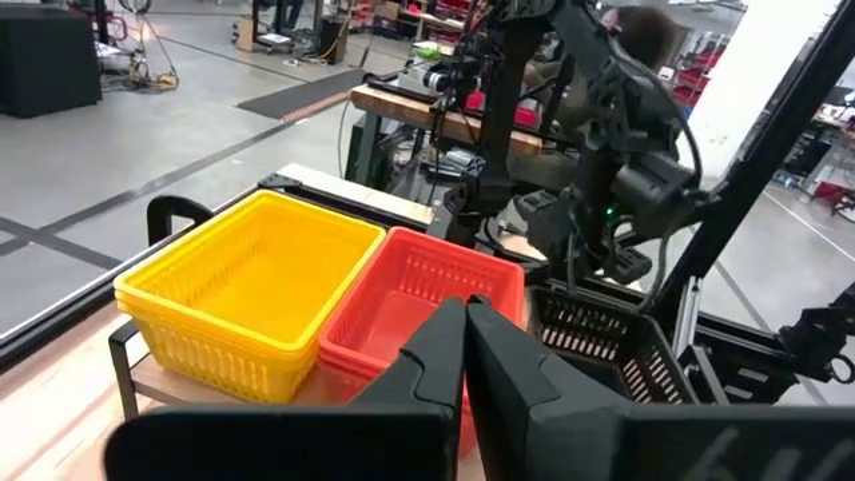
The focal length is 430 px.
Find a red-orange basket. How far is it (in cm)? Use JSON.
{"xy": [420, 271], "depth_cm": 36.6}
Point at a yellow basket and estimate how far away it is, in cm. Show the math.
Pixel: (230, 298)
Endpoints: (186, 373), (283, 197)
Size in pixels = √((283 - 186)² + (373 - 197)²) = 201 px
Actual size ≈ 15.2 cm
Depth = focal length × actual size / size in pixels = 430 × 15.2 / 201 = 32.5 cm
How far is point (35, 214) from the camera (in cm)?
197.8
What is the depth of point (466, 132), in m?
1.705
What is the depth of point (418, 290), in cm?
37.1
